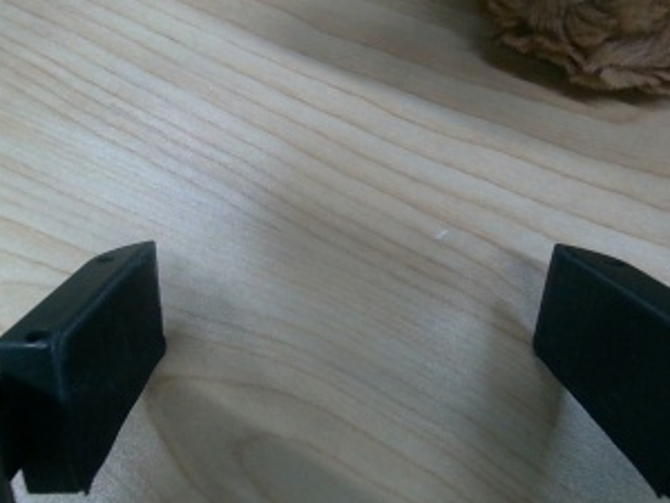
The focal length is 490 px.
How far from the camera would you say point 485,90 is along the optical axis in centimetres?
14.2

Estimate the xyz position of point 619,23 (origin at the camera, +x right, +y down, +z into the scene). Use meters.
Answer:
(0.066, -0.053, 0.117)

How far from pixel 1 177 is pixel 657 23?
163 millimetres

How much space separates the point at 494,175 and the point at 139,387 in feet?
0.323

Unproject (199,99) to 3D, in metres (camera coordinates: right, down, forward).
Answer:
(-0.038, -0.043, 0.134)

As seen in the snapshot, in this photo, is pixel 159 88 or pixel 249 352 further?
pixel 159 88

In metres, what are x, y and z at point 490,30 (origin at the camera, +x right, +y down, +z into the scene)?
(0.048, -0.069, 0.154)

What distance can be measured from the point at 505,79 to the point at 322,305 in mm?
88

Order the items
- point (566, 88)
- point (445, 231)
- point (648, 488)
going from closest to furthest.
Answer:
point (648, 488) < point (445, 231) < point (566, 88)

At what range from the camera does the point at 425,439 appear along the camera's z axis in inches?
3.87

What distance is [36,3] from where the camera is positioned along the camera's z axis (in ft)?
0.489

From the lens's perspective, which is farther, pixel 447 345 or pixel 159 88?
pixel 159 88

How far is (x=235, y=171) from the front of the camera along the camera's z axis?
0.124 metres

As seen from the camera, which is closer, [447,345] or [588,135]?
[447,345]

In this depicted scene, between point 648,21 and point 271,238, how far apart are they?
0.325 feet

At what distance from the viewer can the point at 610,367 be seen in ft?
0.252

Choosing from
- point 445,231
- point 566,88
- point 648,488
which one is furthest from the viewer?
point 566,88

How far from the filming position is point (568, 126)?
5.42 inches

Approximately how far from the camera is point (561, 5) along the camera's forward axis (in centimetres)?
12.0

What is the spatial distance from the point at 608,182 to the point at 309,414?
9.7cm

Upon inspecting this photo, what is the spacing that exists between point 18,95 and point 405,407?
13.3cm

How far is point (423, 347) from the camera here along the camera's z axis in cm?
10.7

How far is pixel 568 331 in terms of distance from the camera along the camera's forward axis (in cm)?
8.6
